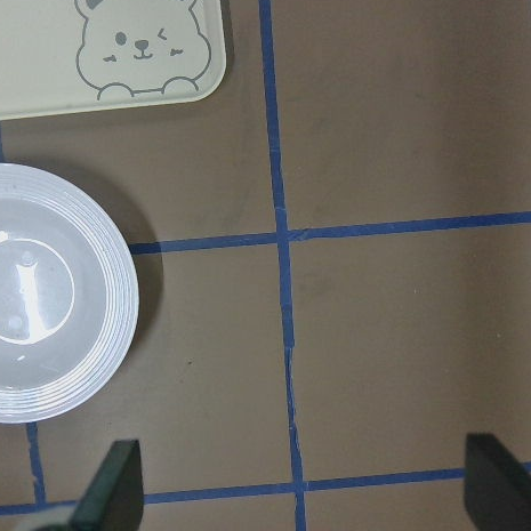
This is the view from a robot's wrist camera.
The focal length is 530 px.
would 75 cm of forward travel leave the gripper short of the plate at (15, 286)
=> no
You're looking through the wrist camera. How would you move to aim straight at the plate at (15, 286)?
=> left by 23.3 cm, up by 0.3 cm
